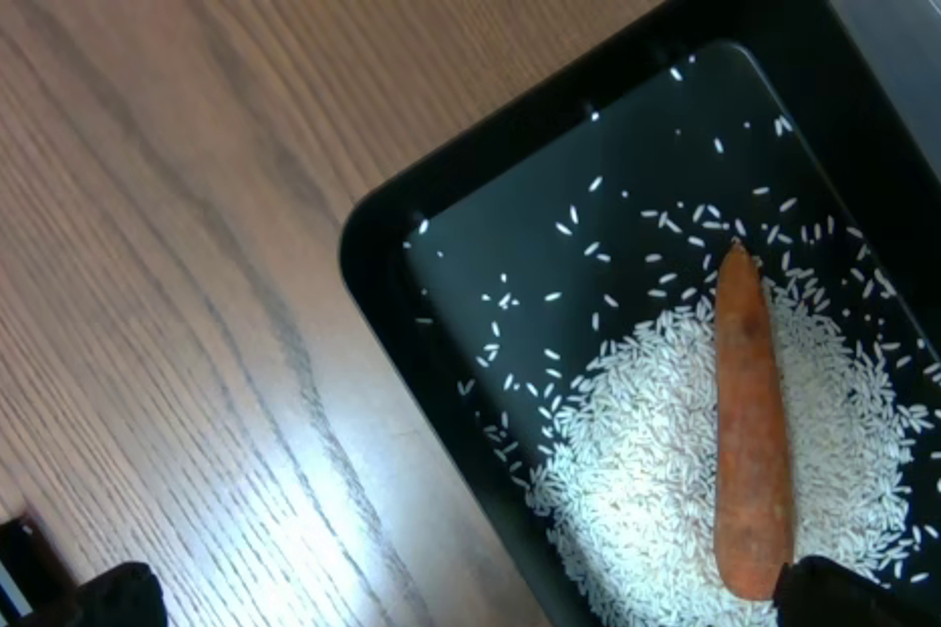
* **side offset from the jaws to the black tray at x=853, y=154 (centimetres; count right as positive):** 14.0
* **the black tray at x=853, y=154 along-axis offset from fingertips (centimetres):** 17.3
